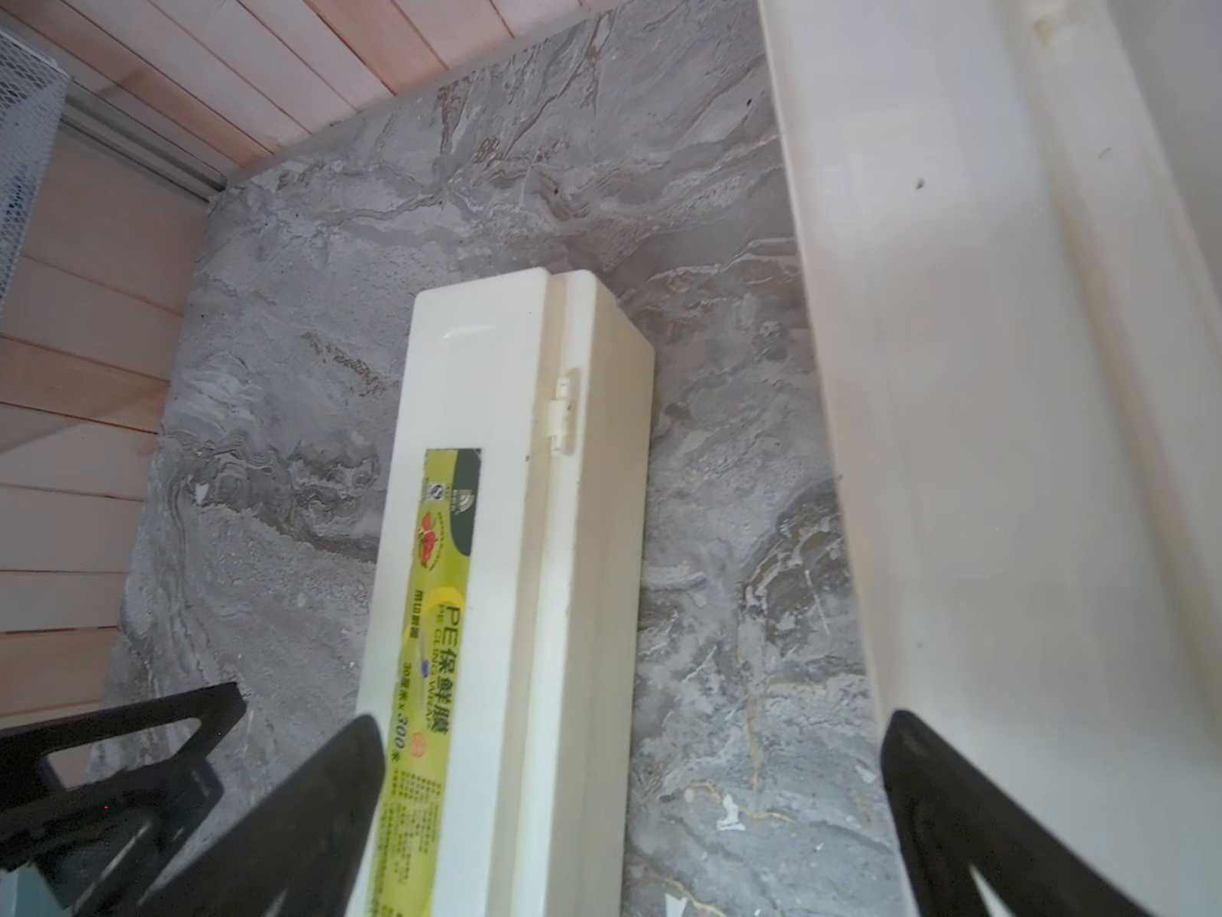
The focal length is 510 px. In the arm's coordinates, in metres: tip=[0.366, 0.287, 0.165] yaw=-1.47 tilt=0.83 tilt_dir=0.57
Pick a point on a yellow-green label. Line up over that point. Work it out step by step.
Yellow-green label: at (425, 695)
Spot straight below the gripper: (793, 659)
Gap right in the image ≈ -0.121 m
Gap up in the image ≈ -0.010 m
Image right, in the arm's axes = (cos(yaw), sin(yaw)) = (cos(-1.47), sin(-1.47)) = (0.101, -0.995)
Image up, in the arm's axes = (-sin(yaw), cos(yaw)) = (0.995, 0.101)
Move = gap right · image right + gap up · image up = -0.121 · (0.101, -0.995) + (-0.010) · (0.995, 0.101) = (-0.022, 0.119) m
Target = tip + move = (0.366, 0.287) + (-0.022, 0.119) = (0.344, 0.406) m
Length of the move = √((-0.022)² + 0.119²) = 0.121 m
Lined up before moving (within 0.02 m)? 0.121 ≥ 0.02, so no
